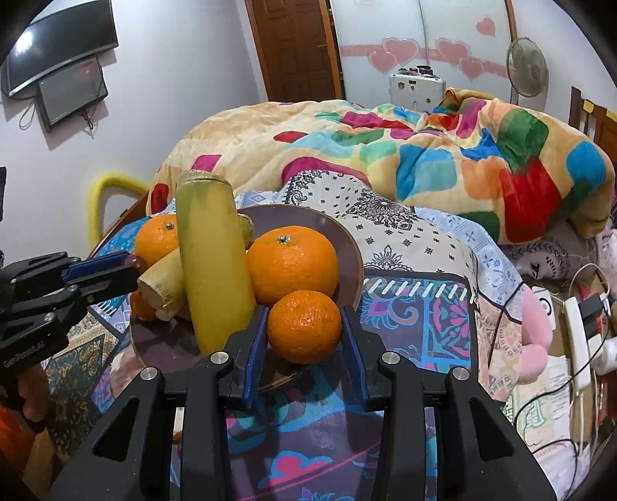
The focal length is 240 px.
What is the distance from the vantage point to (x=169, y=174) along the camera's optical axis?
1.990 feet

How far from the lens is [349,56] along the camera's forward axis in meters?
1.314

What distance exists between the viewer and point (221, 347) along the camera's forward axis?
0.110 meters

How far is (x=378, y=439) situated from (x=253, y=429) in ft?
0.227

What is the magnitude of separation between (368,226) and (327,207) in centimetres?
12.3

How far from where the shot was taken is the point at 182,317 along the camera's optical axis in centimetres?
16.3

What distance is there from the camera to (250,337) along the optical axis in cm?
8.9

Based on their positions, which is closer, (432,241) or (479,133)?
(432,241)

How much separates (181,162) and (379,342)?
0.710 metres

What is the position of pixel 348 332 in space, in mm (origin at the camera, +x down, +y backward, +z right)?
(32, -94, 19)

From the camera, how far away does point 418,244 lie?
0.181 meters

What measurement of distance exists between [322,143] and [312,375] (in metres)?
0.428

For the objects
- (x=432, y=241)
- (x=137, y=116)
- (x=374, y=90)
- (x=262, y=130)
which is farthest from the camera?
(x=374, y=90)

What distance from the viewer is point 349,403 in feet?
0.368

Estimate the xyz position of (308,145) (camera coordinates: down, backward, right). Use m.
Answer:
(-0.207, -0.413, 0.013)

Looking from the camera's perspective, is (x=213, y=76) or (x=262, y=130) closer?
(x=262, y=130)

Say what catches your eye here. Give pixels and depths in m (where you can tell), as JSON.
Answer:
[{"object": "small orange", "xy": [304, 328], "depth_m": 0.099}, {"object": "power strip", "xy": [579, 328]}, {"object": "brown plate", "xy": [349, 251], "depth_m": 0.172}, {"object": "pink plush", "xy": [536, 331]}]

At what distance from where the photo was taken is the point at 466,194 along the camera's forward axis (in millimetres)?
317
